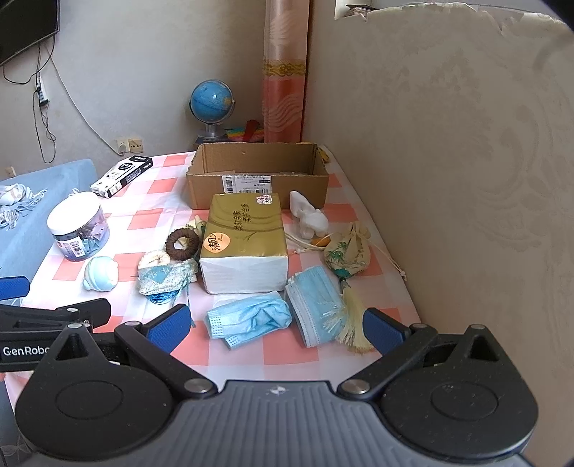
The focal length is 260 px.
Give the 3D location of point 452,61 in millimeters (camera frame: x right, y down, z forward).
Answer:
(190, -200, 189)

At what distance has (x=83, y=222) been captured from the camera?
0.315 metres

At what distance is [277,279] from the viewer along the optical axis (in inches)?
11.89

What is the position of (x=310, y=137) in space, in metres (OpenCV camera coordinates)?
(0.115, -0.381, 0.878)

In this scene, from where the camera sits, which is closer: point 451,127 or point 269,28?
point 451,127

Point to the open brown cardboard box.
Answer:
[257, 175]

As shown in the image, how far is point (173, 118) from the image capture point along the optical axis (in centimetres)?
124.9

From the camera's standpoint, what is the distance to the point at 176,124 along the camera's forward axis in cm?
127.5

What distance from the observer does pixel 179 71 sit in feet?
3.549

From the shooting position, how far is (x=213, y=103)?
1.056 meters

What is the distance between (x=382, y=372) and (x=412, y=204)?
12.45 inches

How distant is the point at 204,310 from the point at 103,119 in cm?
149.4

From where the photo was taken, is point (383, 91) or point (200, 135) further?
point (200, 135)

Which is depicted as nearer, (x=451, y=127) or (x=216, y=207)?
(x=451, y=127)

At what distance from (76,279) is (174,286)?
18.1cm

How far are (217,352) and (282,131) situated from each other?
2.991 ft

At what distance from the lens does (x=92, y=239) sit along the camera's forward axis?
34.0cm

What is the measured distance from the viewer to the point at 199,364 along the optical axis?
243mm

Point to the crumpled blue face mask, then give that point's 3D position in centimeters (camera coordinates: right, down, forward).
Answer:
(250, 317), at (-2.7, 7.1, 25.8)
